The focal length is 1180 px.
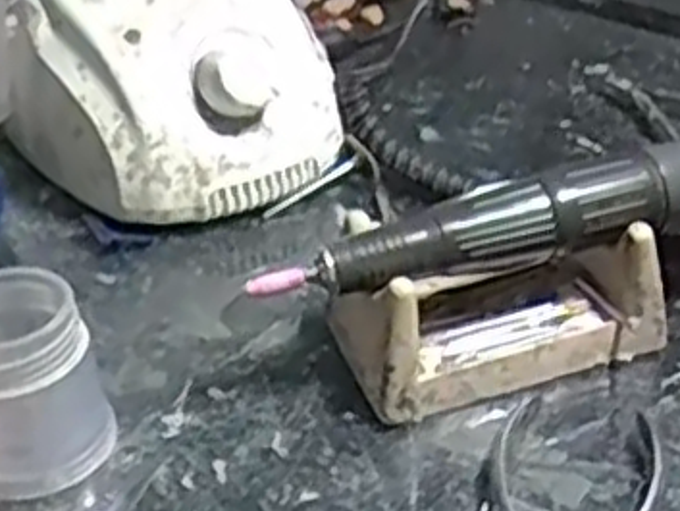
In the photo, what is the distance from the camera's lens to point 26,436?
33.4 cm

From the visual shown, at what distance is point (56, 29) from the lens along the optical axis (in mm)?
448

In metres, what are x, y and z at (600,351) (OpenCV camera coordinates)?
(0.083, 0.031, 0.374)

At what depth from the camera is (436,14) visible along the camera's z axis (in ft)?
2.018

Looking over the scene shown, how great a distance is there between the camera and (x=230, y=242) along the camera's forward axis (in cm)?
45.1

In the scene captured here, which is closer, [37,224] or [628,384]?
[628,384]

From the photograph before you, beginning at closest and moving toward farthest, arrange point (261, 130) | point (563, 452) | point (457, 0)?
point (563, 452) → point (261, 130) → point (457, 0)

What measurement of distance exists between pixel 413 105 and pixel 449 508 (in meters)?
0.249

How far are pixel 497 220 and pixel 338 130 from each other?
0.404 ft

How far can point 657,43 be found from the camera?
1.917 ft

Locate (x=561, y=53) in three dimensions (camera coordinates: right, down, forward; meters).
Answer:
(0.109, -0.100, 0.576)

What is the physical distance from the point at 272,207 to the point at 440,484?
15.9 centimetres

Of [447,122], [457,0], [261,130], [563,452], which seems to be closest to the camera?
[563,452]

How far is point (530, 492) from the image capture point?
335mm

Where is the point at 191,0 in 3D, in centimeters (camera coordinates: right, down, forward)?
(-5.4, -9.4, 44.5)

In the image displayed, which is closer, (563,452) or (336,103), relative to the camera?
(563,452)

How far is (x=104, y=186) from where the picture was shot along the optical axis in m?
0.443

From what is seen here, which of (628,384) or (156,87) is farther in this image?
(156,87)

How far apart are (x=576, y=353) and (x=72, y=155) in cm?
20.3

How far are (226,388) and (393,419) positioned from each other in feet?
0.182

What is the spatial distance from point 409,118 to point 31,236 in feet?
0.550

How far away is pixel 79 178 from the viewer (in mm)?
455

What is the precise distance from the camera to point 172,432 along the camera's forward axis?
364 mm
